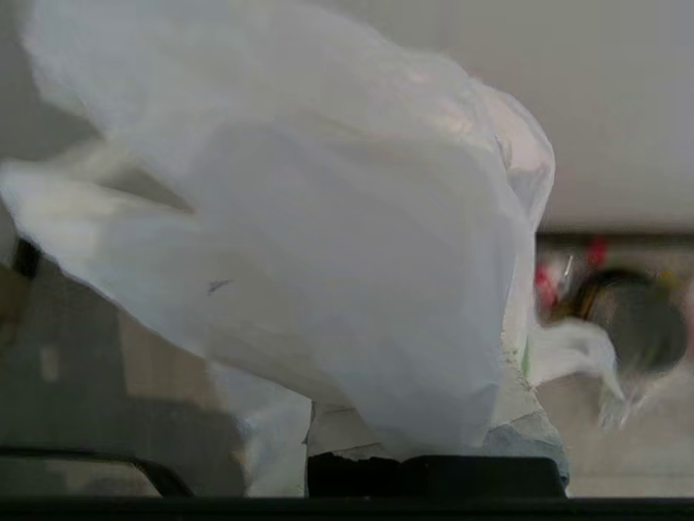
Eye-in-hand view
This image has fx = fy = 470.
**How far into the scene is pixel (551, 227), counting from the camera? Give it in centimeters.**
75.8cm.

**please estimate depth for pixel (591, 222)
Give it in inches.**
29.2in.

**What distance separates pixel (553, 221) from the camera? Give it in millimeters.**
743mm.

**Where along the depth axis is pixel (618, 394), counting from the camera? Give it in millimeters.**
674mm.

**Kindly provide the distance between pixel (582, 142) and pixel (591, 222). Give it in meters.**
0.223m.

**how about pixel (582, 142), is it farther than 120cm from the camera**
No.

